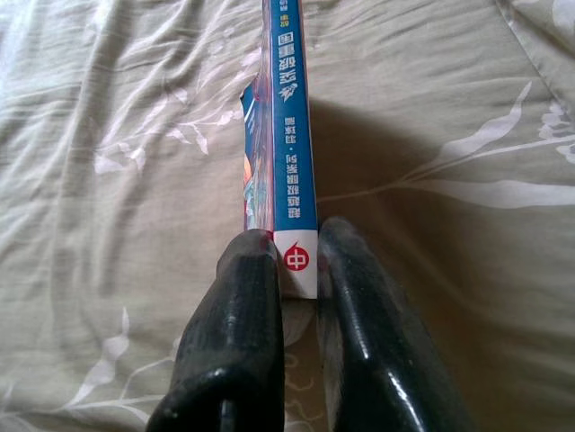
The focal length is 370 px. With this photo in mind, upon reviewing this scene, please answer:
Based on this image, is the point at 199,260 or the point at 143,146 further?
the point at 143,146

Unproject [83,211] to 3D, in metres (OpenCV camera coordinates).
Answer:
(-0.169, 0.000, 0.297)

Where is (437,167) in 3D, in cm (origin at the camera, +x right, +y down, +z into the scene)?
(8.7, -2.6, 20.4)

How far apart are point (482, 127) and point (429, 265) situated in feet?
0.281

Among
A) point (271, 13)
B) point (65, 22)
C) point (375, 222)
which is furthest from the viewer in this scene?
point (65, 22)

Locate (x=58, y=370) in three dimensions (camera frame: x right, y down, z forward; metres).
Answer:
(-0.158, 0.110, 0.248)

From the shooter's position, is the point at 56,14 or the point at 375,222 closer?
the point at 375,222

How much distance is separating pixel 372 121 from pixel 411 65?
0.049m

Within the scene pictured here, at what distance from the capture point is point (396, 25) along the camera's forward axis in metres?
0.259

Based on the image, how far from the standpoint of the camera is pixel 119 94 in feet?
1.121

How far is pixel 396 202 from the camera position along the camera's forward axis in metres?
0.206

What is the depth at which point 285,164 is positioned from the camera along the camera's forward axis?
0.337 ft

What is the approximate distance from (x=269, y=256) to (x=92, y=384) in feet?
0.732

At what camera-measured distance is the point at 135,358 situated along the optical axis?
23.0 cm

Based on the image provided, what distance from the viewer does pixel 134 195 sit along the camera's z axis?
0.284 metres

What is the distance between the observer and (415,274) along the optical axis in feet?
0.617

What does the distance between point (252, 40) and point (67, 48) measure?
247mm

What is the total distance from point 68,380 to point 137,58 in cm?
29.1

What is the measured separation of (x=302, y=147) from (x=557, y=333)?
0.485 ft

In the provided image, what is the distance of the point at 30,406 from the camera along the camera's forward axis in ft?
0.808

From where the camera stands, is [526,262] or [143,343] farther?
[143,343]

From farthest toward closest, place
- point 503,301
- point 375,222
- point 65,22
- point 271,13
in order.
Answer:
1. point 65,22
2. point 375,222
3. point 503,301
4. point 271,13

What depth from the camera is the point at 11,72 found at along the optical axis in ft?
1.407
